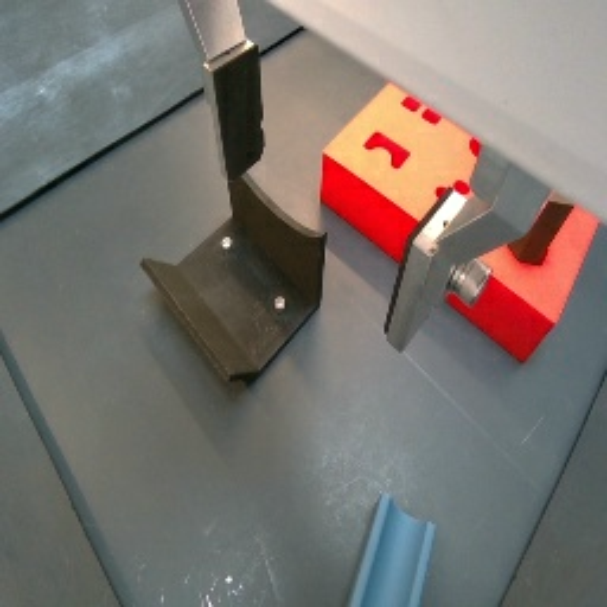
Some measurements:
I need to know which is nearer the camera, pixel 465,546 or pixel 378,280.
(A) pixel 378,280
(B) pixel 465,546
B
I need to know which is nearer the camera, pixel 17,378 or pixel 323,193.
(A) pixel 17,378
(B) pixel 323,193
A
I need to know which is nearer the camera, pixel 245,354 or pixel 556,560.
(A) pixel 245,354
(B) pixel 556,560
B
What depth would a depth sensor at the camera report for pixel 492,423?
(A) 30 centimeters
(B) 48 centimeters
A
How far are pixel 492,423 and pixel 245,354 from each other?
(A) 36 centimeters
(B) 12 centimeters
(C) 21 centimeters
C
